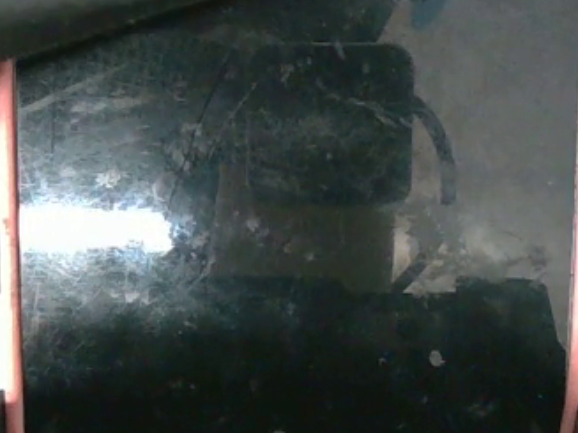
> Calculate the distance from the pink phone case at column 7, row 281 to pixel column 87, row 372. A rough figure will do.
15 mm
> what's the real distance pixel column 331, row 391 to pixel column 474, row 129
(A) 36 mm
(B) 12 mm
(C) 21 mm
A
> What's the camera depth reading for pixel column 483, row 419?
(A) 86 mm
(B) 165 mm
A
